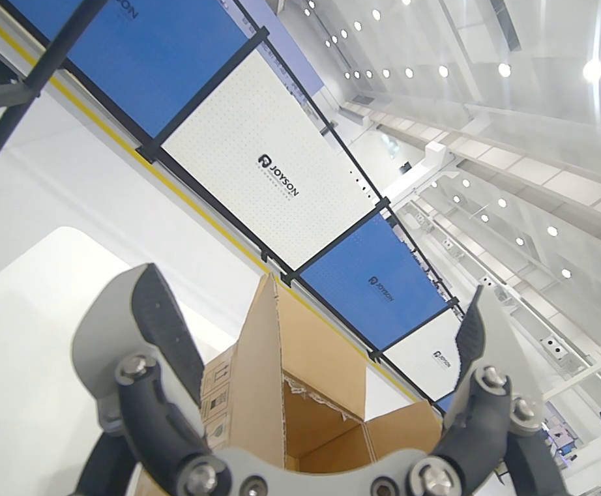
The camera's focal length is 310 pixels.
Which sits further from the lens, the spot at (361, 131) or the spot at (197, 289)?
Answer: the spot at (361, 131)
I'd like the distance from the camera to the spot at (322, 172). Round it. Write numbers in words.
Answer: two hundred forty-four centimetres
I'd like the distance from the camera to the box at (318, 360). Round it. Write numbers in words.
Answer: fifty centimetres
